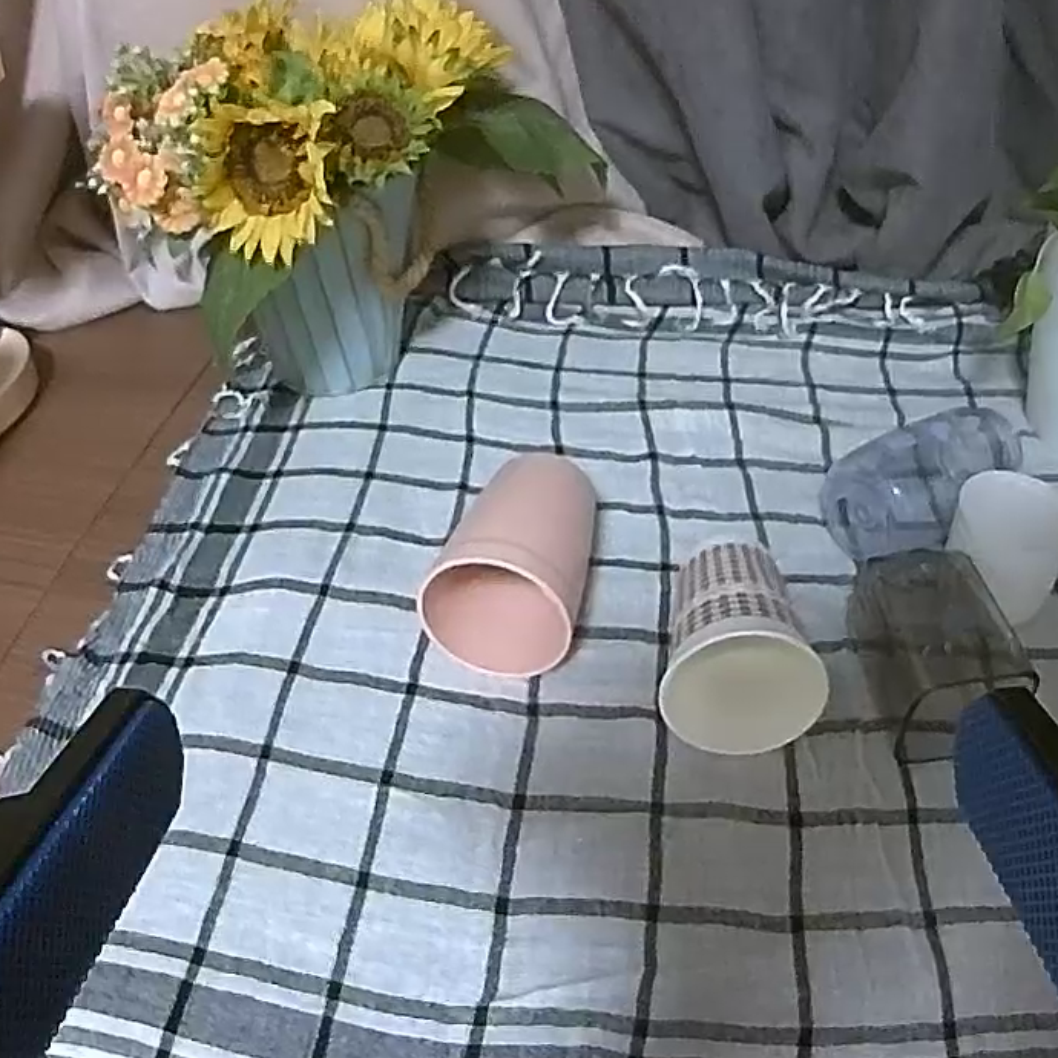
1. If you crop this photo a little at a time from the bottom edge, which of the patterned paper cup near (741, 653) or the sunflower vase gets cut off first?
The patterned paper cup.
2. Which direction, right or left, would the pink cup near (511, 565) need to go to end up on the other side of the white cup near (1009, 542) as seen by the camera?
Right.
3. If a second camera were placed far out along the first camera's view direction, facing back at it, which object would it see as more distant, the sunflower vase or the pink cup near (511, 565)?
The pink cup.
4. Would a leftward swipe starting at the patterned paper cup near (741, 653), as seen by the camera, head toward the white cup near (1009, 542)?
No.
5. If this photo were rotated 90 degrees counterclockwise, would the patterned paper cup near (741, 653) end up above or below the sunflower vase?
Above.
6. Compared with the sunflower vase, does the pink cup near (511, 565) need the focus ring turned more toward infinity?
No.
